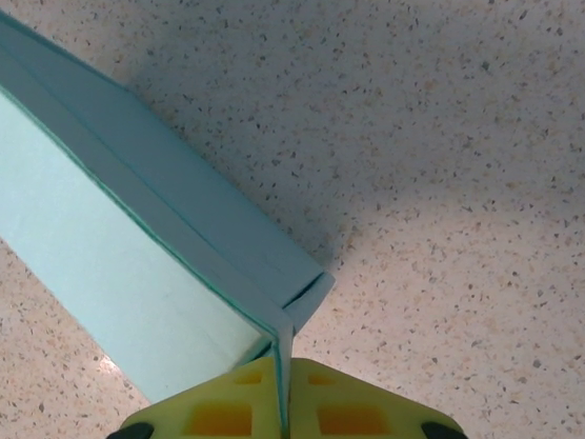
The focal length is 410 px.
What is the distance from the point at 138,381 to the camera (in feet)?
0.362

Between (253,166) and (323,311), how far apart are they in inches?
3.28

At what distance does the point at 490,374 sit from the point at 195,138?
19.1 cm

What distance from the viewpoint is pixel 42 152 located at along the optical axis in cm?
10.6

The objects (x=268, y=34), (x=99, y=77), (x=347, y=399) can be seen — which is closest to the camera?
(x=347, y=399)

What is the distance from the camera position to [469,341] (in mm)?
202

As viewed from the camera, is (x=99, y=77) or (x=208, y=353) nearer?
(x=208, y=353)

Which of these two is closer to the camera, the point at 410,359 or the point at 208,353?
the point at 208,353

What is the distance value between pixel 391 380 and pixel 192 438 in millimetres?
170

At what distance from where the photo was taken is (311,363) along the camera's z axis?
8.5 cm

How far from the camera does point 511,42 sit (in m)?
0.198

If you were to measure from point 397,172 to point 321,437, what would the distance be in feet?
0.537

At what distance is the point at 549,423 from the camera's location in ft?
0.645

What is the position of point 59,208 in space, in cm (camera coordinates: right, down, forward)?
(-6.3, -0.3, 10.8)

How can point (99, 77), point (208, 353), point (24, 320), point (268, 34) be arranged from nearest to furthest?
point (208, 353)
point (99, 77)
point (268, 34)
point (24, 320)

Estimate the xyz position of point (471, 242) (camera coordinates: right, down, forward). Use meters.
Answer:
(0.087, 0.011, 0.201)

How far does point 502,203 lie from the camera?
0.653 feet

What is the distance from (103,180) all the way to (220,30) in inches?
5.73

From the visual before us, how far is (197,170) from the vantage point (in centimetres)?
18.8

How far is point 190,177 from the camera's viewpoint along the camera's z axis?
6.63 inches

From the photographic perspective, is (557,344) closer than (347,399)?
No

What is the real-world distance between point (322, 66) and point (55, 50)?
0.400ft

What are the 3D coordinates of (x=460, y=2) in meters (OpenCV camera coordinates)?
(0.081, -0.104, 0.201)
